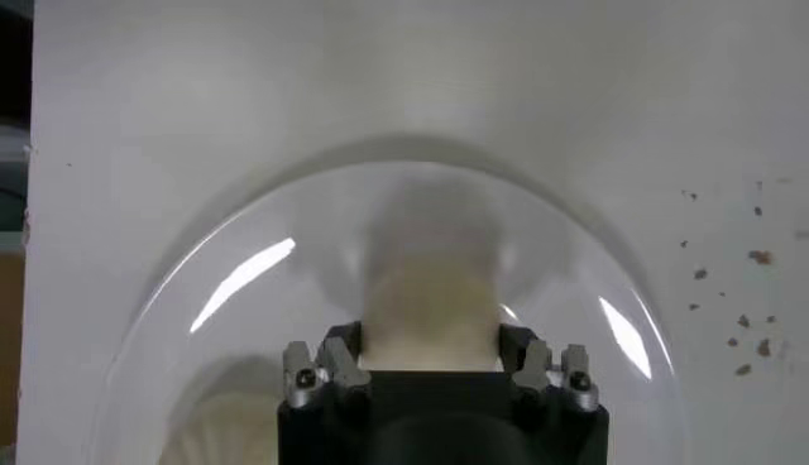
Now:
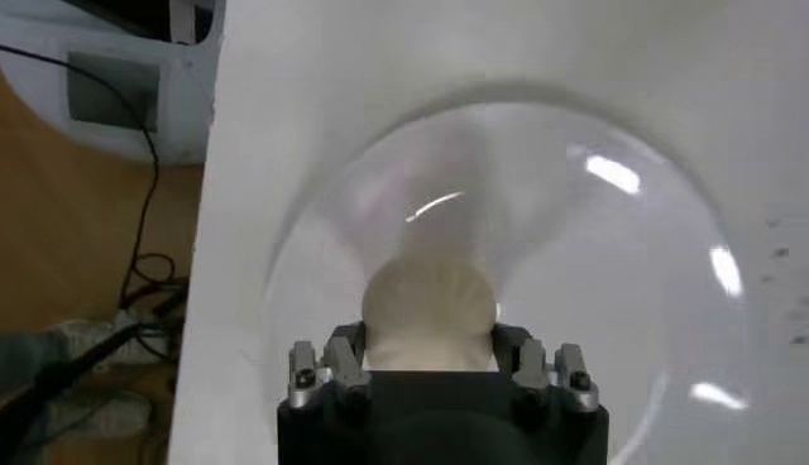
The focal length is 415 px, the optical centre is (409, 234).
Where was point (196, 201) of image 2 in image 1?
hidden
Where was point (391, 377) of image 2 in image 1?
on the gripper
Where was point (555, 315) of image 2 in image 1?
hidden
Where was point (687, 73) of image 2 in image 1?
[553, 99]
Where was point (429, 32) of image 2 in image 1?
[263, 100]
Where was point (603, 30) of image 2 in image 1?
[453, 68]
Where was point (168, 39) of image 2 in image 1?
hidden
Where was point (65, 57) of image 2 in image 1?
out of view
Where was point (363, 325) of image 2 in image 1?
on the gripper
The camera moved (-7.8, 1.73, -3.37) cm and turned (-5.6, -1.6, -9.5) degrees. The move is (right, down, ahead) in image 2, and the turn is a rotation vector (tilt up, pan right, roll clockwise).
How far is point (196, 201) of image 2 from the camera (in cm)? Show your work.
Same point in image 1: hidden, so can't triangulate
Depth ≈ 91.6 cm
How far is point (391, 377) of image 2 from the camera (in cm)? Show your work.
Same point in image 1: it moves with the camera, so can't triangulate
Depth ≈ 15.9 cm
